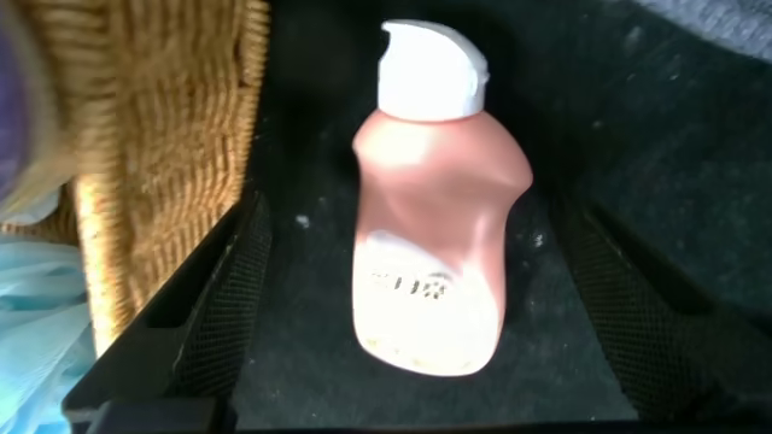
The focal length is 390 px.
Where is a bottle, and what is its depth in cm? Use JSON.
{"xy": [446, 175], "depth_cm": 9.9}
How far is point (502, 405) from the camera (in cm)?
17.7
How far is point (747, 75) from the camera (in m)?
0.096
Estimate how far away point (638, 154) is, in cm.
11.2
